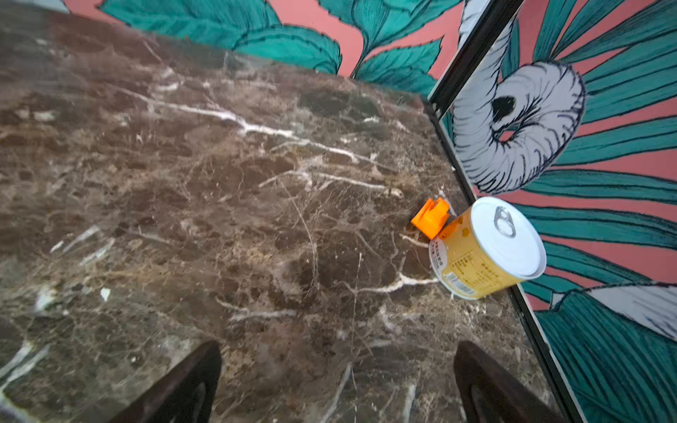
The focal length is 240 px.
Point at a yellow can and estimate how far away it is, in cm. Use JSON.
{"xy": [487, 251], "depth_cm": 19.2}
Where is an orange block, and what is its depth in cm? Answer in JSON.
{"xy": [431, 218], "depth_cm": 25.0}
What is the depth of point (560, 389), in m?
0.228
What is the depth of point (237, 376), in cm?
15.9
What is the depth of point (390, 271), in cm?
23.2
